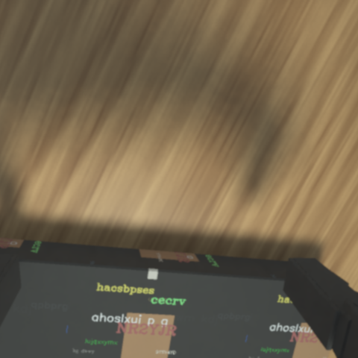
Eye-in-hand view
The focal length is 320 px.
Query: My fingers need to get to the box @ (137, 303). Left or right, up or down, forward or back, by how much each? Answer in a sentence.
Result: For the tool tip to get to the box @ (137, 303), move it 0.2 inches to the left, 1.0 inches down and 0.5 inches forward.
